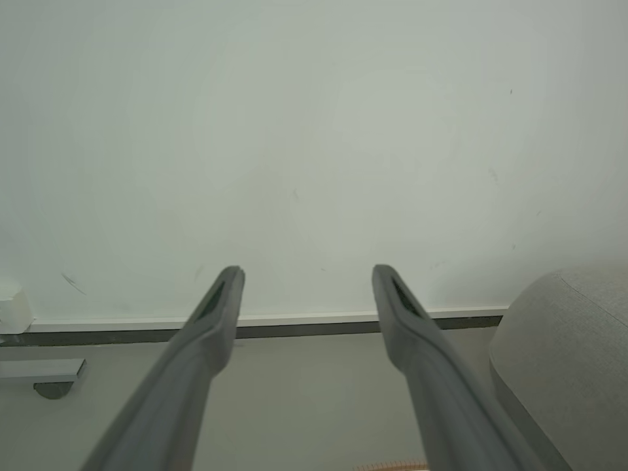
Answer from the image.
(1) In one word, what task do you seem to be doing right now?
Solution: None
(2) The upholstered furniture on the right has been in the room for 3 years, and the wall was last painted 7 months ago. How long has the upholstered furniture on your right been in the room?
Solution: It has been in the room for 3 years.
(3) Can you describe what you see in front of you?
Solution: I'm facing a plain, pale wall with a few scuff marks, above a grey floor. A rounded grey fabric-covered piece of furniture is on the right, and a flat metal bar or leg sits at the lower left. My two gripper fingers reach into the view from below, with nothing between them.
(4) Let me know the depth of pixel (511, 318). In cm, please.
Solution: 61.2 cm.
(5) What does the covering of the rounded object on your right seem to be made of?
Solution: Woven grey fabric
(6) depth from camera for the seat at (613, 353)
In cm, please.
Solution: 43.4 cm.
